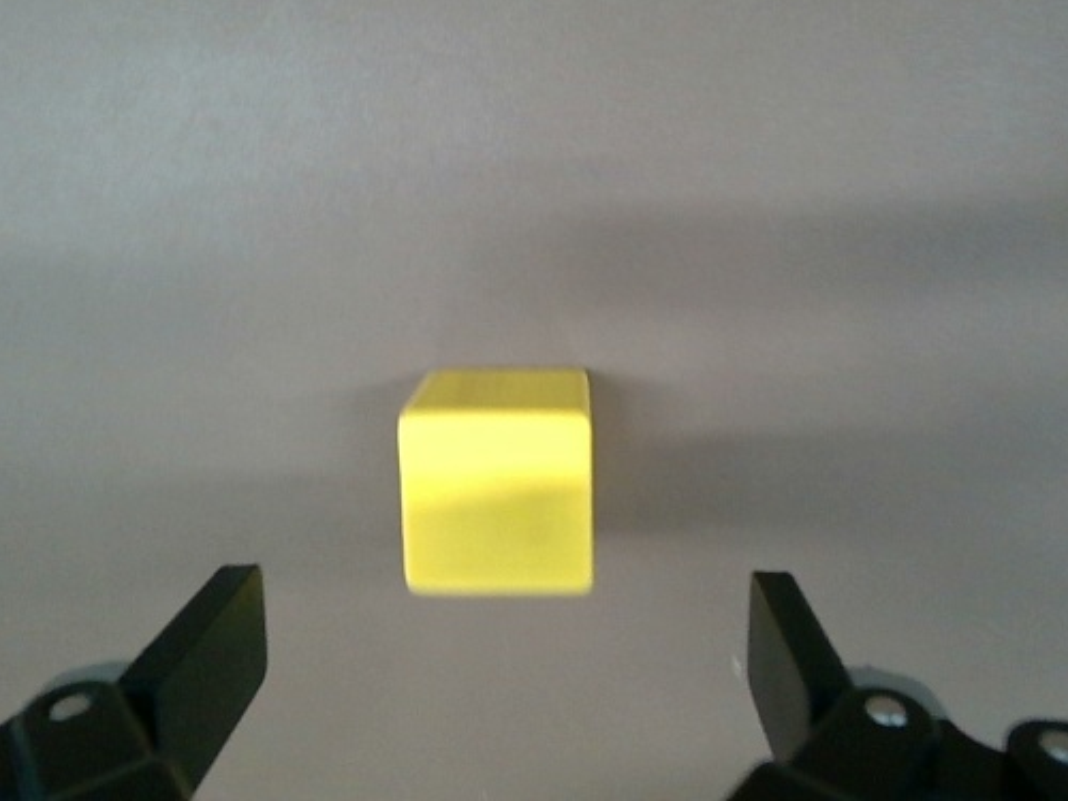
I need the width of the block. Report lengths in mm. about 49 mm
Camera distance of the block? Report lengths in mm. about 213 mm
